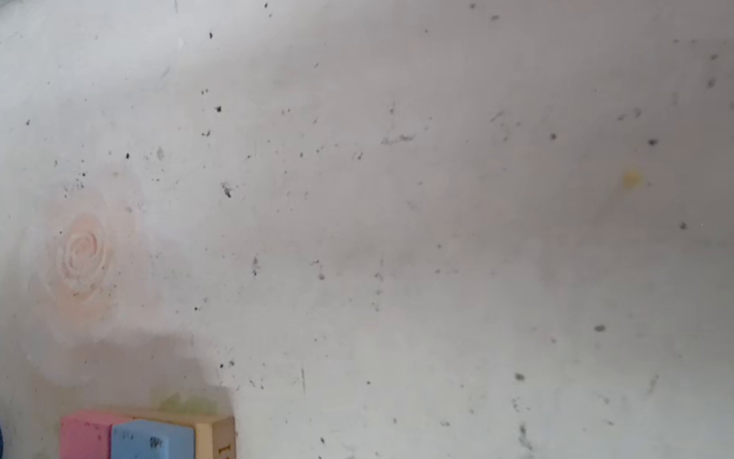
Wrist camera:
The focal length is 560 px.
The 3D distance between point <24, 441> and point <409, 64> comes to 241 mm.
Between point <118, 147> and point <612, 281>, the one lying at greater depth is point <118, 147>.
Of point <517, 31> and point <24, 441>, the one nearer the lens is point <517, 31>.
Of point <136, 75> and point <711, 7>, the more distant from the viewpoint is point <136, 75>.
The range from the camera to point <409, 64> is 190 mm.
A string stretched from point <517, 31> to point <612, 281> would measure 70 mm.
